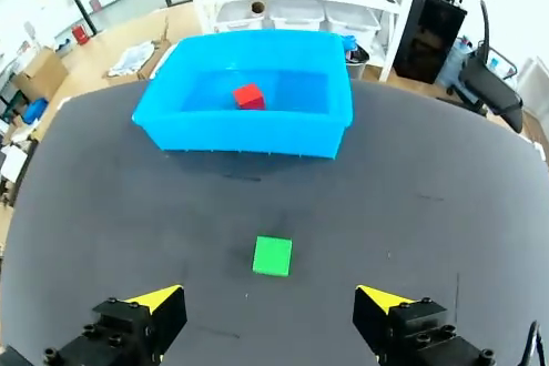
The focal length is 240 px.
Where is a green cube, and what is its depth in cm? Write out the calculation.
Position in the image: (272, 256)
Edge pixels: (270, 274), (274, 237)
Size in the image = √((274 − 270)² + (274 − 237)²) = 37 px
True size ≈ 3.0 cm
Distance from the camera = focal length × true size / size in the image = 240 × 3.0 / 37 = 19.5 cm
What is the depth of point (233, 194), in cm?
24.0
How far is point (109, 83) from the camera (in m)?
1.09
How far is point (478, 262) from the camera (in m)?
0.20
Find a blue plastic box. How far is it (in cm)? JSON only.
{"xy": [252, 53], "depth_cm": 27.9}
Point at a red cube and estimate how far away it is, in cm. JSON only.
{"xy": [250, 98], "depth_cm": 24.8}
